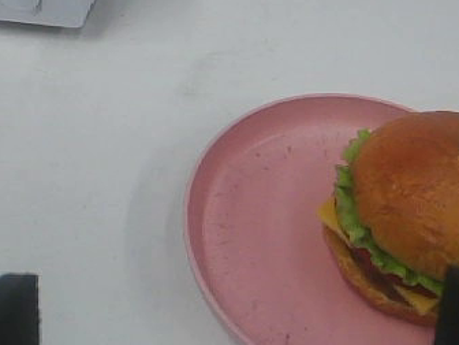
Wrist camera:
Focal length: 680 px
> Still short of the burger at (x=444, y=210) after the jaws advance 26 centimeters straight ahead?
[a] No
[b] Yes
[a] No
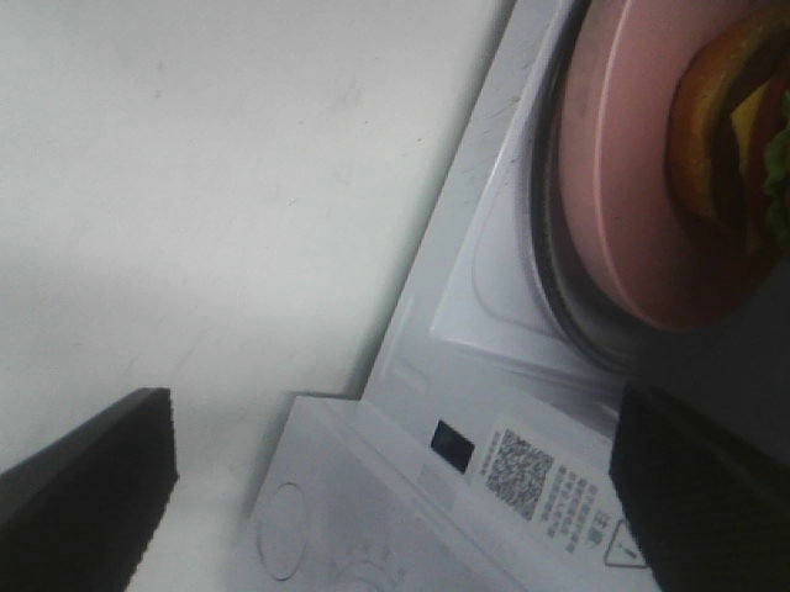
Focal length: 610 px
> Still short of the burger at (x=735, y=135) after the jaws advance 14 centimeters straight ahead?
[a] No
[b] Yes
[b] Yes
